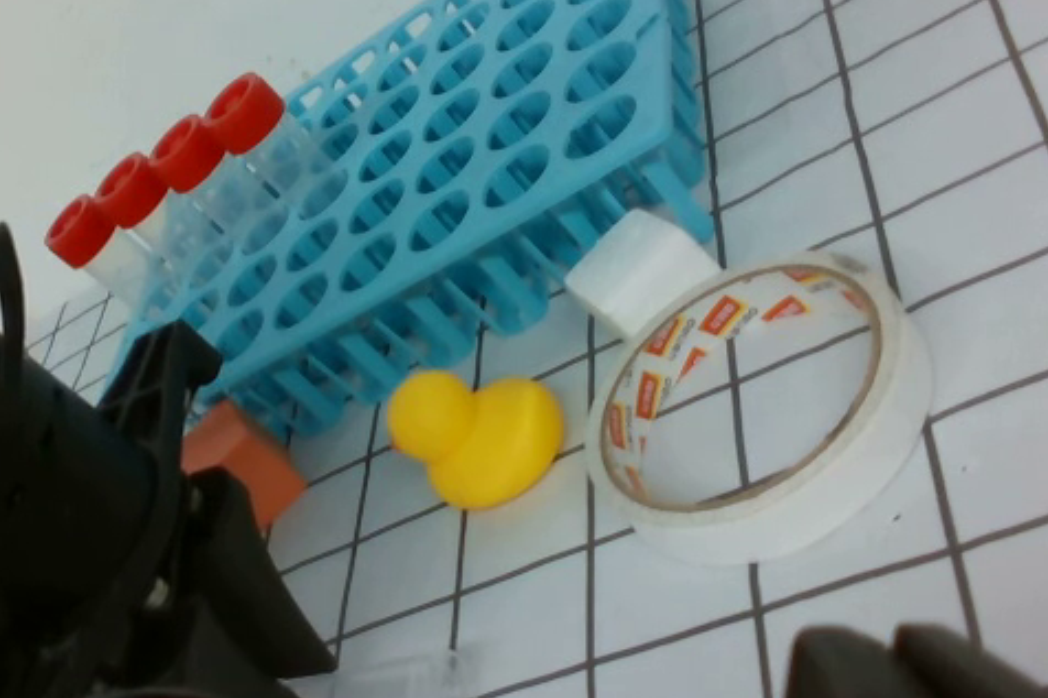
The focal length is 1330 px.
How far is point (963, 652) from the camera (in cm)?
10.6
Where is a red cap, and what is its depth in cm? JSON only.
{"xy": [247, 108], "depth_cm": 51.4}
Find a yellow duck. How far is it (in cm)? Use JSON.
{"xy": [487, 443], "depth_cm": 40.6}
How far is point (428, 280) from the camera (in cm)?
45.2
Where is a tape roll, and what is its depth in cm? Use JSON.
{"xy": [828, 293], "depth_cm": 37.0}
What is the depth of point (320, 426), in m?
0.512
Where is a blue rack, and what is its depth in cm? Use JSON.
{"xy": [516, 113], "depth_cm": 46.6}
